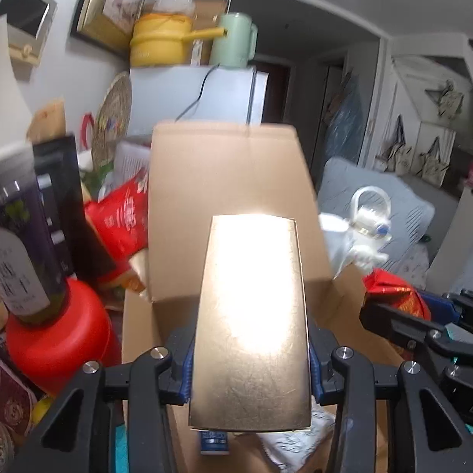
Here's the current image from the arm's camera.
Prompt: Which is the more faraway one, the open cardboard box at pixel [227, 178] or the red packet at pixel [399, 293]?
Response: the open cardboard box

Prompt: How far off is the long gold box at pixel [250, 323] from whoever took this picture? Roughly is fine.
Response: ~3 in

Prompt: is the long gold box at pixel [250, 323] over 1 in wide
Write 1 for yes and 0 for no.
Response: 1

